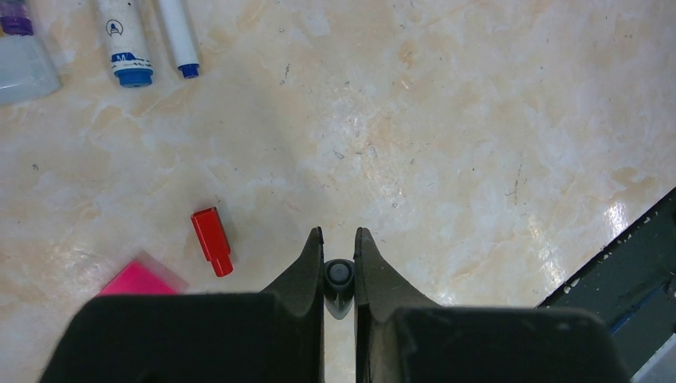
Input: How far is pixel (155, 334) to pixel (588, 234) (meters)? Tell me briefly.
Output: Measured in 3D, the distance from pixel (155, 334) to pixel (588, 234) is 0.318 meters.
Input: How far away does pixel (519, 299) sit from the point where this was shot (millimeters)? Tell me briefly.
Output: The depth of pixel (519, 299) is 253 millimeters.
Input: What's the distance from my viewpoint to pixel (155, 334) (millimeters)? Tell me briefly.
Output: The camera sees pixel (155, 334) at a depth of 32 millimeters.
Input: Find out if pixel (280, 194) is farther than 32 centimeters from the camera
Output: No
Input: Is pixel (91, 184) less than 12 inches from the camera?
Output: Yes
